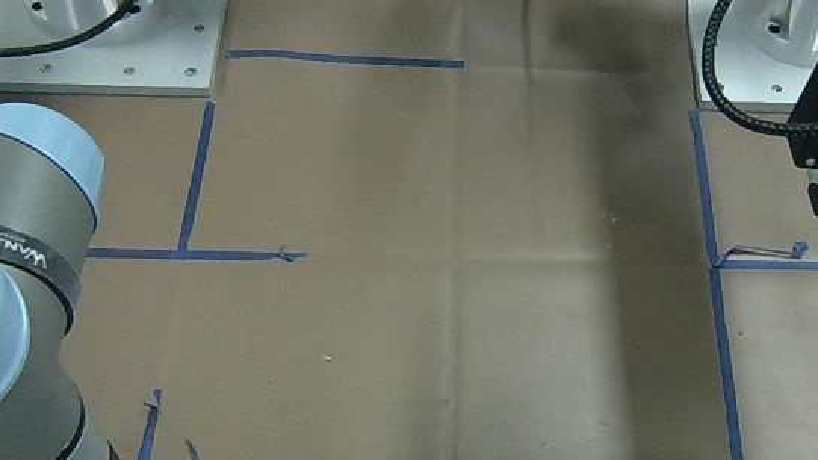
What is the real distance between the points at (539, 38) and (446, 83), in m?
0.117
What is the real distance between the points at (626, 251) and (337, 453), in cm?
32.7
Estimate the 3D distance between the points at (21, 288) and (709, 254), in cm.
63.6
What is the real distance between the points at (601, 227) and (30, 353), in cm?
60.3
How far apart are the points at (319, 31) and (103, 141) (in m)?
0.247
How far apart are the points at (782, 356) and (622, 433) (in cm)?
16.7
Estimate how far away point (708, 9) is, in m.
1.131
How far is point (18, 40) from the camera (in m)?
1.063
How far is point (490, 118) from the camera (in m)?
1.056
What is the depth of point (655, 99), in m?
1.085
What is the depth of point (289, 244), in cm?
97.5
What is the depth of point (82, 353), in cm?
90.5
